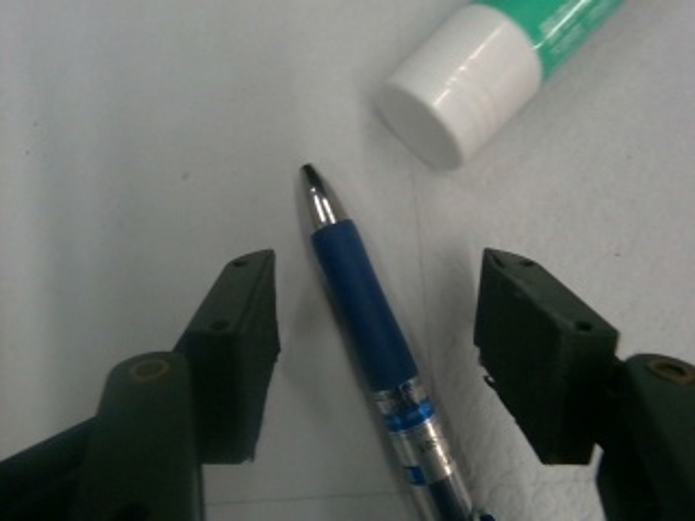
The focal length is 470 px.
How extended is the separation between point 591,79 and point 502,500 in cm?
10.8

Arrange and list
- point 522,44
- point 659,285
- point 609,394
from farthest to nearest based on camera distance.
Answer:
point 659,285 > point 522,44 > point 609,394

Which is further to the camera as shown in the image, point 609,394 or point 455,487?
point 455,487

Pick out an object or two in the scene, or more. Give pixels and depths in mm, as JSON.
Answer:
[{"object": "blue pen", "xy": [363, 294], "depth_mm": 107}]

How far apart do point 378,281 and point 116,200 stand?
7.0 cm

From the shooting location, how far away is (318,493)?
0.373ft

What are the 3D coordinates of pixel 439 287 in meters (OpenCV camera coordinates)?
(0.023, 0.007, 0.118)

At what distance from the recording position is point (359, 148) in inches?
4.72

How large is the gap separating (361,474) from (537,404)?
0.181 feet

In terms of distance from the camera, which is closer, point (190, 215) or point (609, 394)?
point (609, 394)

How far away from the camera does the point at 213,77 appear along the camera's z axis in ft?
0.398

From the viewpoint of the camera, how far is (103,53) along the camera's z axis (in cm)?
12.1

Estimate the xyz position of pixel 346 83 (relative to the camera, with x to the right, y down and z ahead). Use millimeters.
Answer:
(0, -46, 121)

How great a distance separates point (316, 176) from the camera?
116 millimetres

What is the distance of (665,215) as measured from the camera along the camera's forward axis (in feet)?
0.391

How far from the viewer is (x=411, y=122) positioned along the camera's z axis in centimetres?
10.7

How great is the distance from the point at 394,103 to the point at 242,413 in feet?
0.239

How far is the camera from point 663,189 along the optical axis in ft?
0.393
